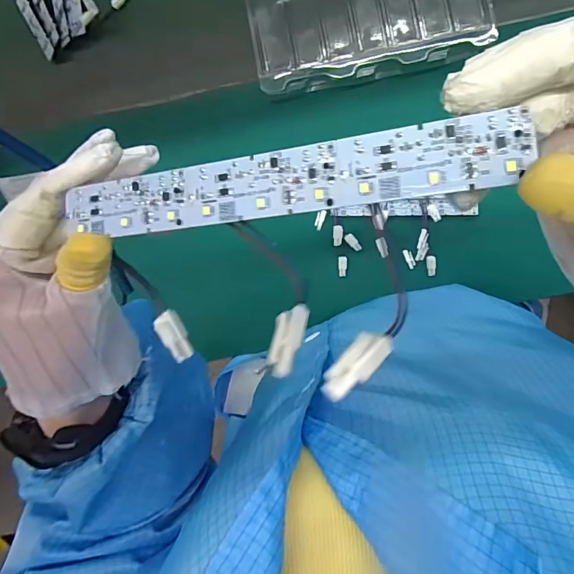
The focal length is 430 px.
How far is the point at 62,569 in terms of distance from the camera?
35.0 cm

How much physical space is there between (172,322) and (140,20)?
60.1 cm

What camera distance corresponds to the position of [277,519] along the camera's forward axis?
199 millimetres

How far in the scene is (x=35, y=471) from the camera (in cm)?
30.3

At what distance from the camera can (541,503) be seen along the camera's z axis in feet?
0.605

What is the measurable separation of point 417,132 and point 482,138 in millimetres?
21

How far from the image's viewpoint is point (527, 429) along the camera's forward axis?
0.702 ft

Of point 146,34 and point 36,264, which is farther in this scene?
point 146,34

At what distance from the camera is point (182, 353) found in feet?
0.776

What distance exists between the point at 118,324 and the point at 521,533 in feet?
0.706

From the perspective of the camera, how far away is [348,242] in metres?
0.554

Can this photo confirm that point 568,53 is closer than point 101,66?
Yes

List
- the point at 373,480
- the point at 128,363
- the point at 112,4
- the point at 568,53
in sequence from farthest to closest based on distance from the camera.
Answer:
the point at 112,4, the point at 128,363, the point at 373,480, the point at 568,53

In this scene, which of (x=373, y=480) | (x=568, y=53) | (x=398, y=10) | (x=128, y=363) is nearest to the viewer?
(x=568, y=53)

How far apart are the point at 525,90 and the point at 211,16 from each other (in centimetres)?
72.7

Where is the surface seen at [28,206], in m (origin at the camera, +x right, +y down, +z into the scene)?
(-0.106, -0.037, 0.198)

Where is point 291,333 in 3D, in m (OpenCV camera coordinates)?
(0.004, 0.016, 0.173)

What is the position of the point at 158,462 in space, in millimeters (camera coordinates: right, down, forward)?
(-80, 112, 333)

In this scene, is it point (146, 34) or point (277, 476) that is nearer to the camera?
point (277, 476)

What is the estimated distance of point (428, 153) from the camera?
0.421 ft

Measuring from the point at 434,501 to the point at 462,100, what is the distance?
0.543ft

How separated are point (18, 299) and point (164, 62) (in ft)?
1.939

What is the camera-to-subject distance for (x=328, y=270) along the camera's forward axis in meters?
0.574
